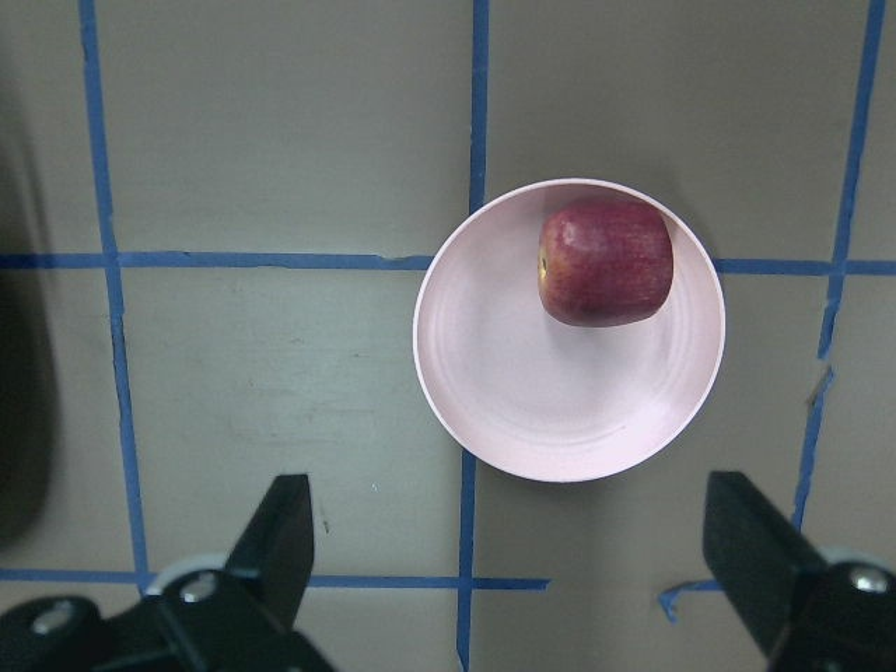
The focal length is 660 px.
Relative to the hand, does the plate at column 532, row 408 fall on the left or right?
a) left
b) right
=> b
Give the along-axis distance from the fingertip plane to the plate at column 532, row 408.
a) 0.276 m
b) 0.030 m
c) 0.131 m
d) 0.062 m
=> a
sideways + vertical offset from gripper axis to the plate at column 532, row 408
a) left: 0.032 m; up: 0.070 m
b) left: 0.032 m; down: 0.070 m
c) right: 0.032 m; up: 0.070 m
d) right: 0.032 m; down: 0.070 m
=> d
